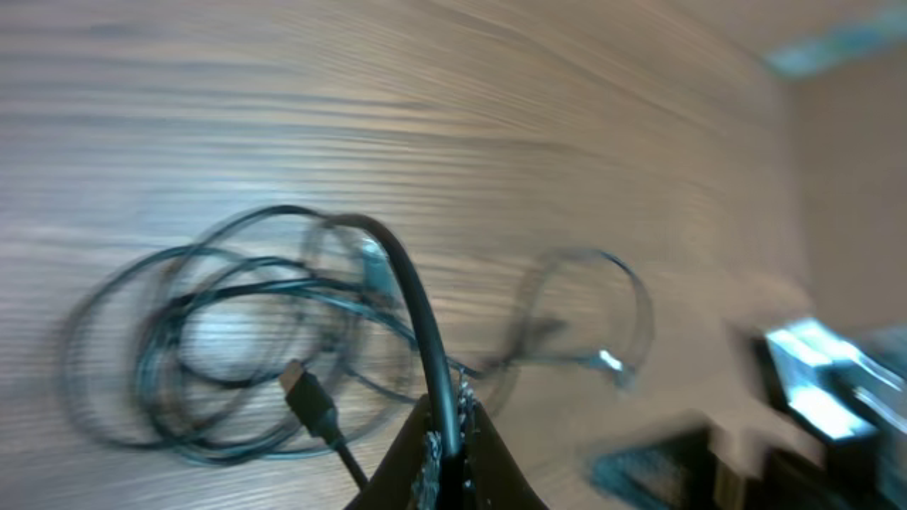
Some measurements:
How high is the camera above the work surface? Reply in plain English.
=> It's 11.5 inches up.
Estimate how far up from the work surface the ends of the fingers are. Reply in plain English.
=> The tips are 8.3 inches up.
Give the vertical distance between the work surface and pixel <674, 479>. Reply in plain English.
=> It's 5.6 inches up.
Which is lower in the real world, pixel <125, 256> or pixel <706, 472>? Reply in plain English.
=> Pixel <125, 256> is lower.
